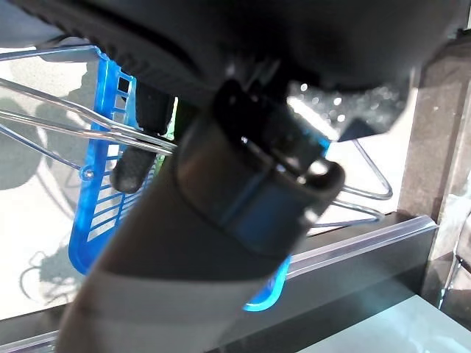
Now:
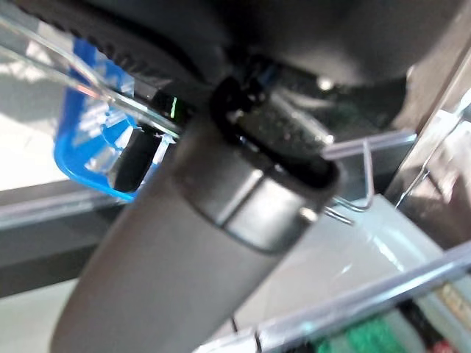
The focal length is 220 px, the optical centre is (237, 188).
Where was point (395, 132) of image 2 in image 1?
[412, 221]
